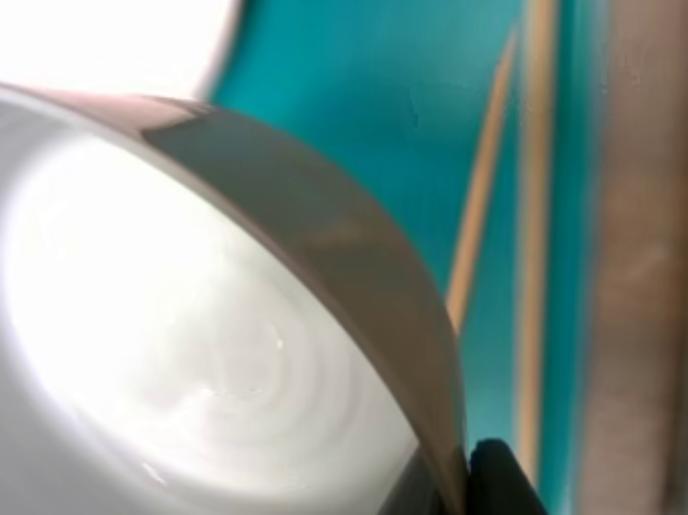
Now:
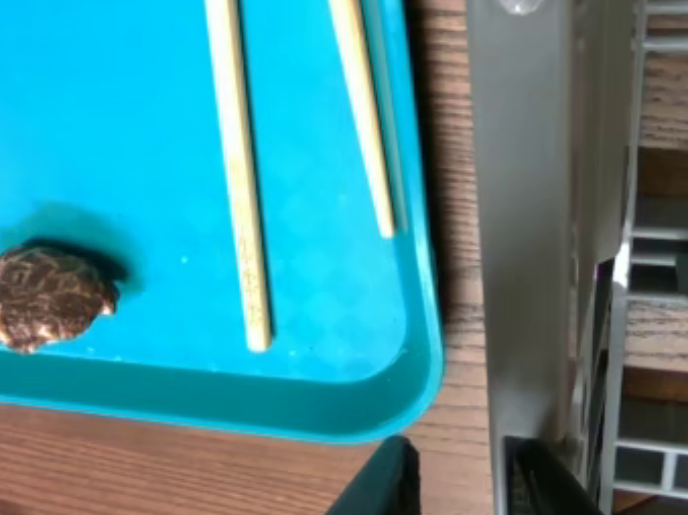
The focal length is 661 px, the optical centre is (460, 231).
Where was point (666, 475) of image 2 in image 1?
out of view
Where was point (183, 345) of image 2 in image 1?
out of view
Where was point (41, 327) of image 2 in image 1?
out of view
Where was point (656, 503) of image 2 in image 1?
out of view
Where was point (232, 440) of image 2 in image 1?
out of view
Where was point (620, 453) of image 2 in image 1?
out of view
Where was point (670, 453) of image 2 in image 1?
out of view
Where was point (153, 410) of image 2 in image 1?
out of view
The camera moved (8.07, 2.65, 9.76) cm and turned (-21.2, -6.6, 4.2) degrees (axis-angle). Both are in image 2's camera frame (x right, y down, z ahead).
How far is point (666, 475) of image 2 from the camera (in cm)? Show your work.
In image 1: out of view, so can't triangulate
Depth by eye: about 19.5 cm
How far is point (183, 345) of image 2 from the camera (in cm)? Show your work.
In image 1: out of view, so can't triangulate
Depth by eye: about 23.8 cm
